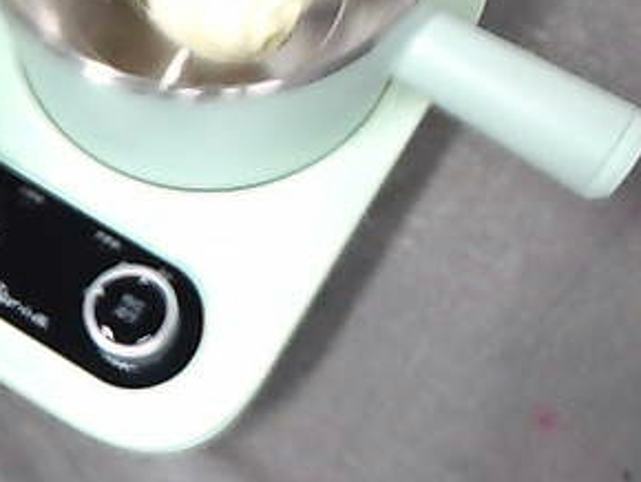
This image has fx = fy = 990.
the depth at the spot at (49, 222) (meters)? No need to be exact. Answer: 0.37
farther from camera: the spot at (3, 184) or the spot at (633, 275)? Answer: spot at (633, 275)
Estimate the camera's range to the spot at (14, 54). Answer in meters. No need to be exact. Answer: 0.39
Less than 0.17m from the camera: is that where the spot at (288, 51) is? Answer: No
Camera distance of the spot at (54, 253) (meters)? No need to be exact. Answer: 0.36
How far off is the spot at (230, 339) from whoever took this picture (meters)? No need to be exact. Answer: 0.36
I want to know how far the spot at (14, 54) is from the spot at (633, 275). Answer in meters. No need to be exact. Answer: 0.27
